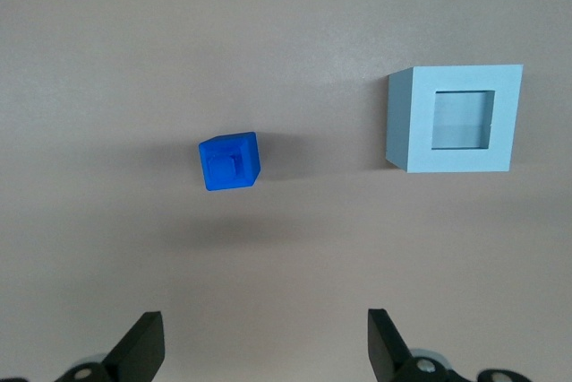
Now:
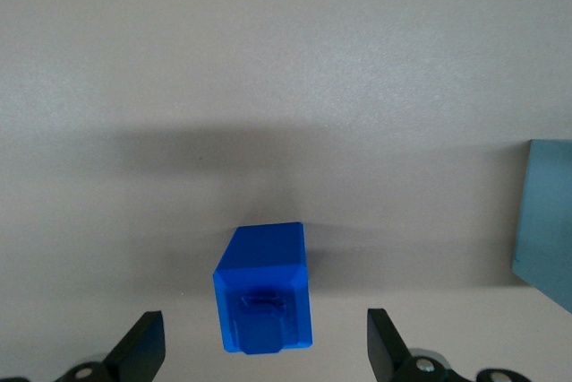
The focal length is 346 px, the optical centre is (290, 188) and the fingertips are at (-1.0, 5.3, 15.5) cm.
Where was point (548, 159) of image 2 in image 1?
[399, 85]
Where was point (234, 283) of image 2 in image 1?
[210, 149]
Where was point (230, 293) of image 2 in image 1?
[207, 155]
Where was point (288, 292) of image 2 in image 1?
[238, 153]
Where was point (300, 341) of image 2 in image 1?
[246, 181]
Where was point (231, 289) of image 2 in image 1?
[208, 152]
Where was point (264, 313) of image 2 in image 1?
[224, 158]
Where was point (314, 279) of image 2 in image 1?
[265, 169]
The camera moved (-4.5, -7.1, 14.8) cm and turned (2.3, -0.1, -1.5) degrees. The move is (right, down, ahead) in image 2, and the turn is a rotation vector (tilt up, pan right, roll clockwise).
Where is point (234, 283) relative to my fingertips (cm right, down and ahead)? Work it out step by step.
Match in image 1: (210, 149)
Lens distortion: small
Corrected for the turn = (210, 149) rotated by (-2.3, 0.1, 1.5) degrees = (212, 161)
Disparity in y = 161 - 283 = -122 px
Pixels from centre = 161 - 188 = -27 px
Depth = (focal length * move down - pixels from centre * move ahead) / disparity = (346 * (-7.1) - (-27) * 14.8) / (-122) = (-2456.6 - (-399.6)) / (-122) = -2057 / (-122) = 16.9 cm
Right of the camera = (x - centre x) * depth / focal length = (234 - 290) * 16.9 / 346 = -2.7 cm
Down from the camera = (y - centre y) * depth / focal length = (283 - 188) * 16.9 / 346 = 4.6 cm
Offset = (right, down, depth) - fingertips = (-2.7, 4.6, 16.9) - (-1.0, 5.3, 15.5) = (-1.7, -0.7, 1.4) cm
If I closed now, would that point be between the fingertips? maybe
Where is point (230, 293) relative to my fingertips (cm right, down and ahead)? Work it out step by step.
Match in image 1: (207, 155)
Lens distortion: small
Corrected for the turn = (207, 155) rotated by (-2.3, 0.1, 1.5) degrees = (209, 167)
Disparity in y = 167 - 293 = -126 px
Pixels from centre = 167 - 188 = -21 px
Depth = (focal length * move down - pixels from centre * move ahead) / disparity = (346 * (-7.1) - (-21) * 14.8) / (-126) = (-2456.6 - (-310.8)) / (-126) = -2145.8 / (-126) = 17.0 cm
Right of the camera = (x - centre x) * depth / focal length = (230 - 290) * 17.0 / 346 = -2.9 cm
Down from the camera = (y - centre y) * depth / focal length = (293 - 188) * 17.0 / 346 = 5.2 cm
Offset = (right, down, depth) - fingertips = (-2.9, 5.2, 17.0) - (-1.0, 5.3, 15.5) = (-1.9, -0.1, 1.5) cm
If I closed now, would that point be between the fingertips? no
